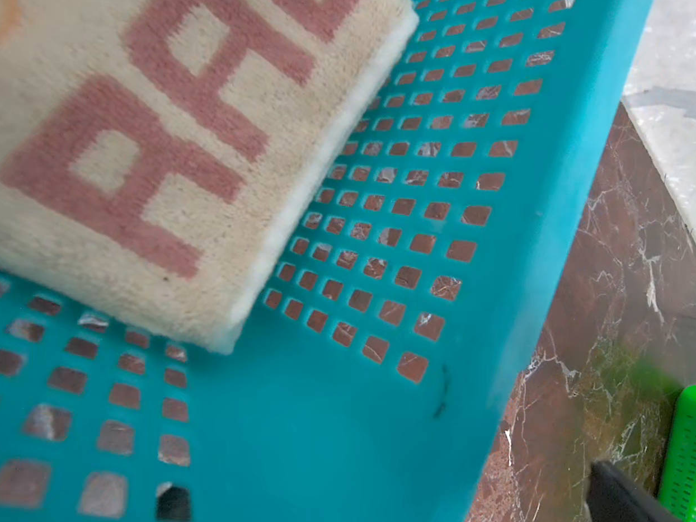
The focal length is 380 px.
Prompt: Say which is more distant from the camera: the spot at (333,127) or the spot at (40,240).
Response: spot at (333,127)

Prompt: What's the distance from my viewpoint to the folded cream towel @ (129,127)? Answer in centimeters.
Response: 10.8

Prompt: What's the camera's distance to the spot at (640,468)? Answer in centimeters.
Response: 36.9

